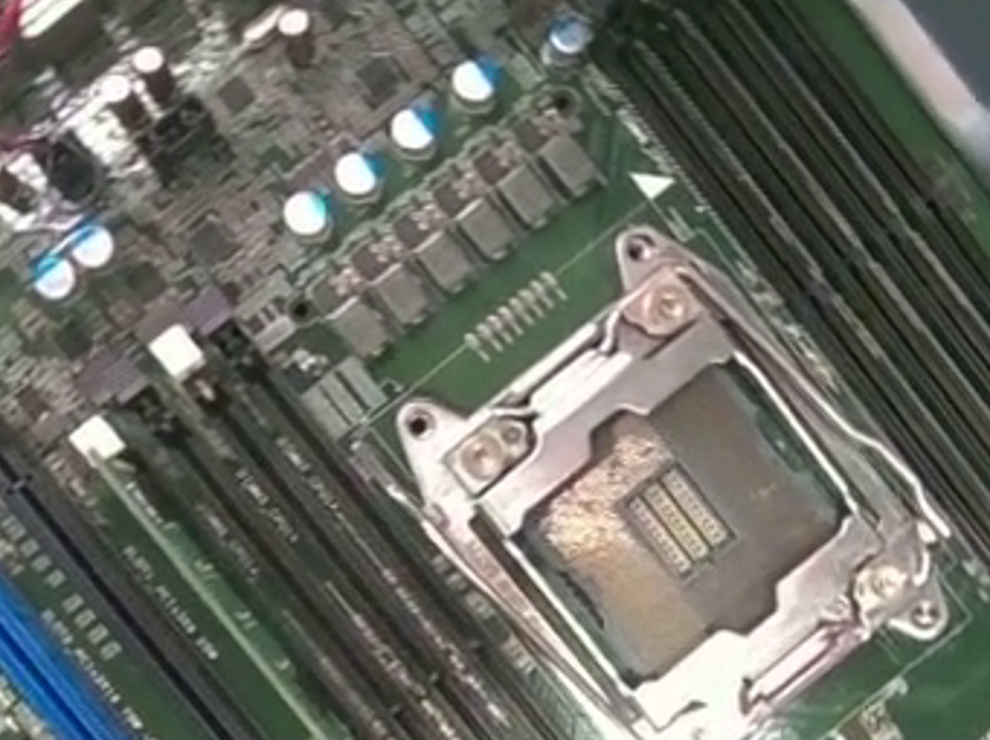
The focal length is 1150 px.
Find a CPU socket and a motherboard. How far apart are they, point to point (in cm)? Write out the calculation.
CPU socket: at (686, 520), depth ≈ 22.8 cm
Motherboard: at (448, 381), depth ≈ 22.8 cm
Gap across the image ≈ 5.5 cm
Depth gap = 22.8 - 22.8 = 0.0 cm
Straight-line distance = √(gap across the image² + depth gap²) = √(5.5² + 0.0²) = 5.5 cm
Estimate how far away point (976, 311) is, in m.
0.23
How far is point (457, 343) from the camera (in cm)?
22.7
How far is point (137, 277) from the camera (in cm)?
22.5
